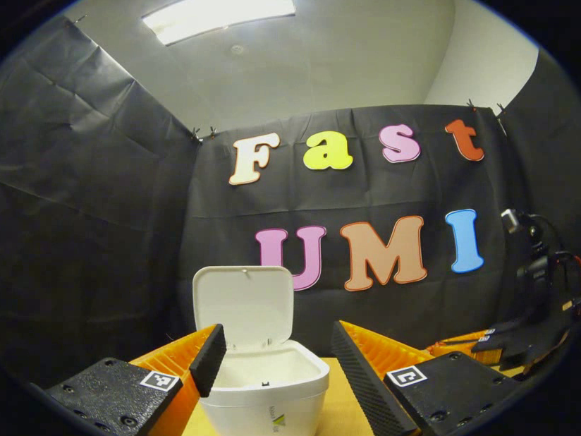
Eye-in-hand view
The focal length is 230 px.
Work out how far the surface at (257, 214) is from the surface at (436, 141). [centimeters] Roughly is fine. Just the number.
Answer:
93
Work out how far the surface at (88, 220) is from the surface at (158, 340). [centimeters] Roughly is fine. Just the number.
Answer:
63
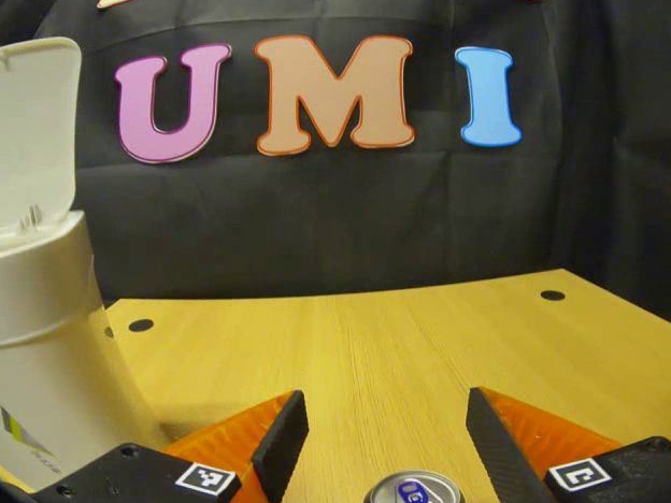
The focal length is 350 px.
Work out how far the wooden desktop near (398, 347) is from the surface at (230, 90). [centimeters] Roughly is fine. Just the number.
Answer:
67
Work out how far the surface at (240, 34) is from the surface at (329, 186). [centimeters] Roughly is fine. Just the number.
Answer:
46
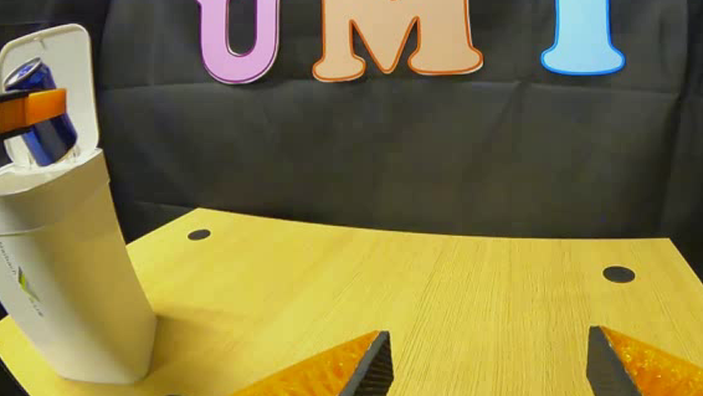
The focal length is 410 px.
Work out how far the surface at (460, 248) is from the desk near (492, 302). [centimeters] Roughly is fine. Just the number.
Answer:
18
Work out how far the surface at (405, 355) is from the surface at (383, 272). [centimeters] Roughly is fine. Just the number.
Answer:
21
